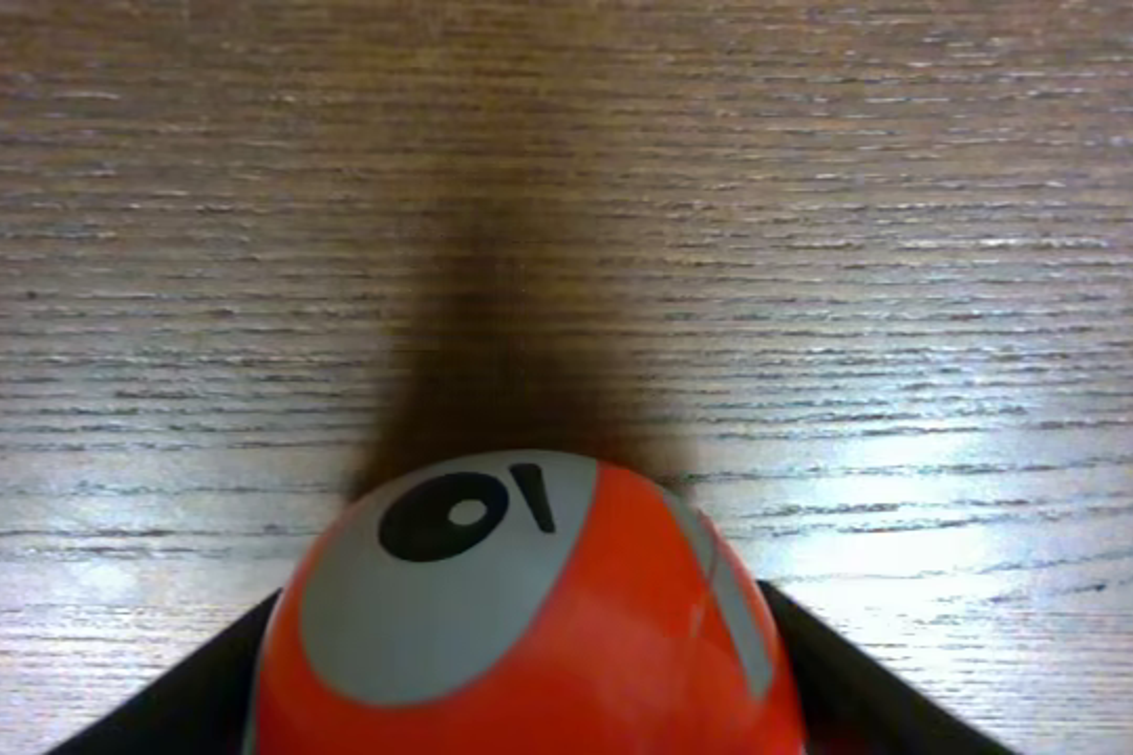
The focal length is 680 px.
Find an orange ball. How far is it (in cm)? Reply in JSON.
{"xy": [521, 611], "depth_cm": 6.3}
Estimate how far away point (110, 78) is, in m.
0.080
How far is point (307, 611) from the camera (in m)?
0.068
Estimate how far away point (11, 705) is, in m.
0.121
